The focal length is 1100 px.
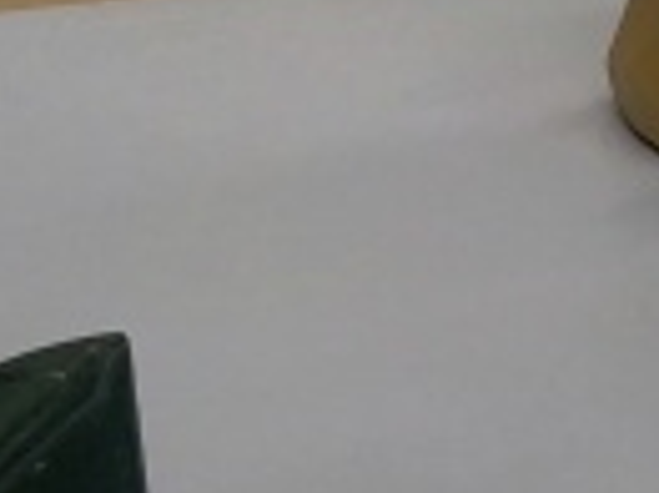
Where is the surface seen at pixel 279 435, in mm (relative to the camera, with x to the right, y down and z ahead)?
(-9, 38, 222)

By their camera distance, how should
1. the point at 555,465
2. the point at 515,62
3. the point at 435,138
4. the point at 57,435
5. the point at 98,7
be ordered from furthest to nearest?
1. the point at 98,7
2. the point at 515,62
3. the point at 435,138
4. the point at 555,465
5. the point at 57,435

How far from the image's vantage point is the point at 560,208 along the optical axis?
0.290 meters

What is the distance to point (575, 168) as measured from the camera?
12.15 inches

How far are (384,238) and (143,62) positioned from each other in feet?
0.410

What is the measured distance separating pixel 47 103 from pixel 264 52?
0.071 m

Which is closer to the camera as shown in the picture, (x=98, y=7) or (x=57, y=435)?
(x=57, y=435)

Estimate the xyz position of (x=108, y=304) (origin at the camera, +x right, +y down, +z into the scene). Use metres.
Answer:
(-0.049, 0.013, 0.259)

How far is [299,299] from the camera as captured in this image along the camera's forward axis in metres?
0.260

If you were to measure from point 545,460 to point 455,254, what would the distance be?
75 millimetres

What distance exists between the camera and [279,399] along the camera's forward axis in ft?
0.757

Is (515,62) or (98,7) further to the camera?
(98,7)

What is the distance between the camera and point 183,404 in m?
0.231

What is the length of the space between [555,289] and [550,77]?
120 millimetres

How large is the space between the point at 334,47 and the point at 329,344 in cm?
15.9

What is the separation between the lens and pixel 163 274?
26.9cm

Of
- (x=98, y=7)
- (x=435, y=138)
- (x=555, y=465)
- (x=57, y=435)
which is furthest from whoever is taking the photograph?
(x=98, y=7)

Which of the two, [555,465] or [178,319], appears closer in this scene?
[555,465]

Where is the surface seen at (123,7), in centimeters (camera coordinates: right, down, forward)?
(-6.9, -8.2, 40.3)

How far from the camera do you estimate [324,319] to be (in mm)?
254

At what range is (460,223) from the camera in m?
0.285

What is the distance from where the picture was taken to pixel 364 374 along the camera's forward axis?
0.777 ft

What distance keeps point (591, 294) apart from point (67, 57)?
194mm
